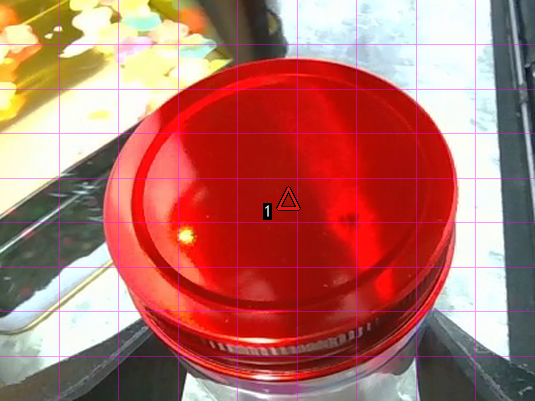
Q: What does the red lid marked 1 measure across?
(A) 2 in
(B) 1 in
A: A
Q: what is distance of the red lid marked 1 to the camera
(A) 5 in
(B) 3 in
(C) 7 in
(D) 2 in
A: B
